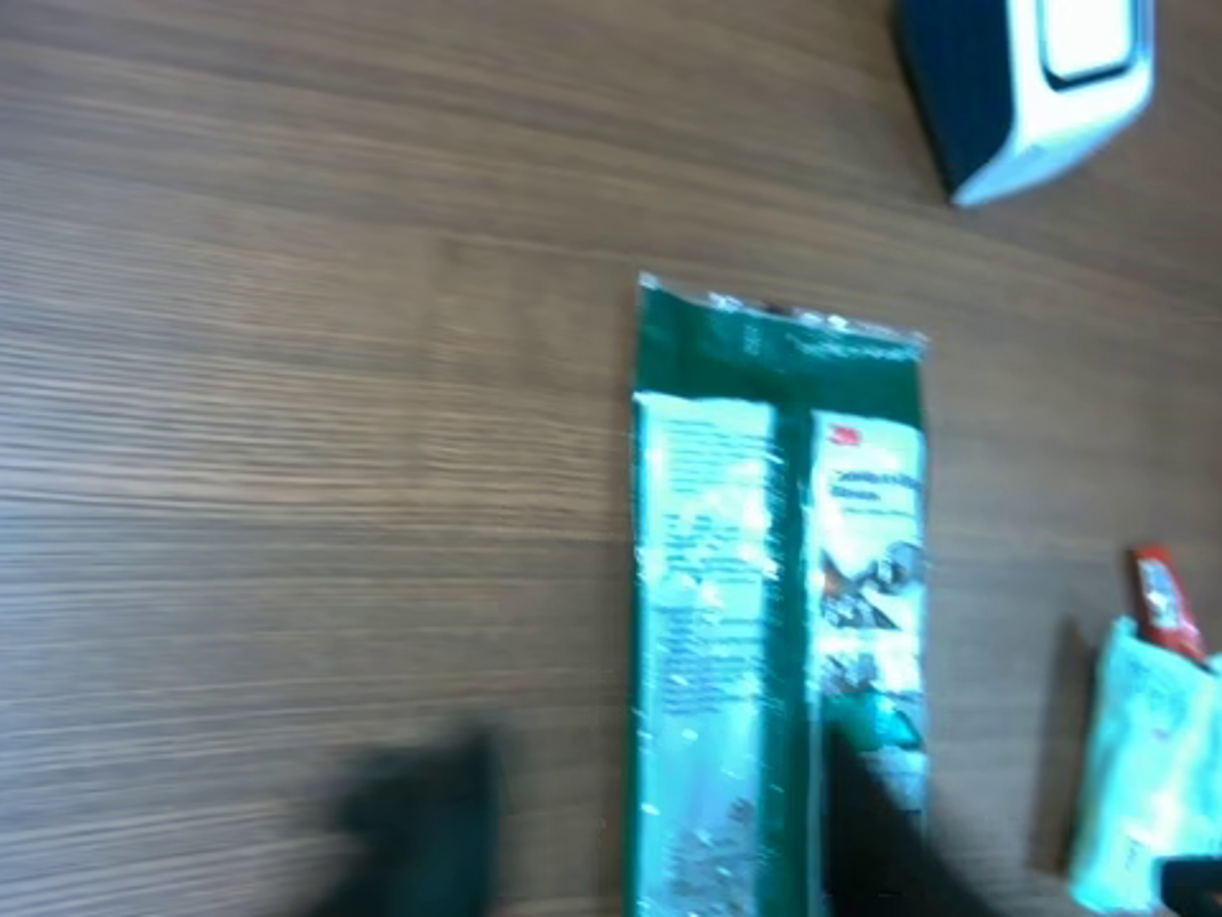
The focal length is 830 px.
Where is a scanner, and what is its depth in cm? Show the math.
Location: (1032, 92)
Opposite edges: (915, 104), (1149, 104)
Size in the image = 1149 - 915 = 234 px
Actual size ≈ 10.2 cm
Depth = focal length · actual size / size in the image = 830 · 10.2 / 234 = 36.2 cm
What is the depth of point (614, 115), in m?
0.322
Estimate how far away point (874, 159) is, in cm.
37.5
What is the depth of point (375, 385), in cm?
27.3
